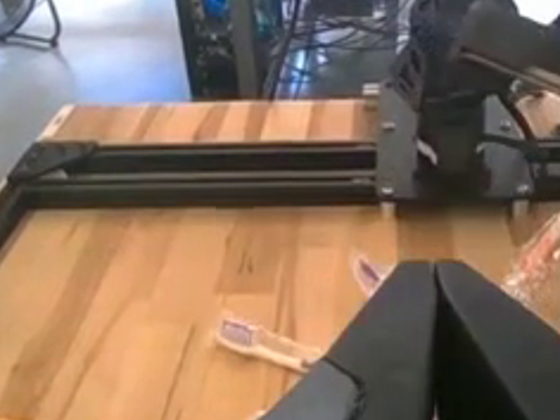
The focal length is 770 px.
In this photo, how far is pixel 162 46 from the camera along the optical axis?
319.9cm

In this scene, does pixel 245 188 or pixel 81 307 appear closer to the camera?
pixel 81 307

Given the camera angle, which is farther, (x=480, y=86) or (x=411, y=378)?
(x=480, y=86)

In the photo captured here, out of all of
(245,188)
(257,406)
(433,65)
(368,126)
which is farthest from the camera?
(368,126)

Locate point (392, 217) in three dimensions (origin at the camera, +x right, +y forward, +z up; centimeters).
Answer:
(9.3, 62.4, -0.5)

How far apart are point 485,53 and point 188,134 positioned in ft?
1.699

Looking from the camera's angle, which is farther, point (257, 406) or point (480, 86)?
point (480, 86)

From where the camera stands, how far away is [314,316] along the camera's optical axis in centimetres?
54.2

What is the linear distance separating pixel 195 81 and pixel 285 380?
2251 mm

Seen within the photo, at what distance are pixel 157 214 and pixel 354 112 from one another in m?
0.229

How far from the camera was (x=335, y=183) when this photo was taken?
64.8cm

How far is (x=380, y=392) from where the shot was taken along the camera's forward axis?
67 millimetres

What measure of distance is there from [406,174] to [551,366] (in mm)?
568

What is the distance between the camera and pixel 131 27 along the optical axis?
339.8 cm

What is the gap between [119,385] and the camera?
514 millimetres

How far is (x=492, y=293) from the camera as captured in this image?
0.301 feet

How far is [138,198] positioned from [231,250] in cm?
11.1

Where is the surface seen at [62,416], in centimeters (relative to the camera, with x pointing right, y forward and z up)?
(-13.0, 49.8, -12.5)

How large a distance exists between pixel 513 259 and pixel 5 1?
10.147 ft

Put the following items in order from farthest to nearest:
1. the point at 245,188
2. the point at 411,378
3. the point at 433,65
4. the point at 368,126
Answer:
the point at 368,126
the point at 245,188
the point at 433,65
the point at 411,378

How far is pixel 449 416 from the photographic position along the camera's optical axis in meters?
0.090

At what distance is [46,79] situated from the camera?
304.5 centimetres

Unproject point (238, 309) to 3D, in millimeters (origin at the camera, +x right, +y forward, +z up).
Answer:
(-27, 559, -69)
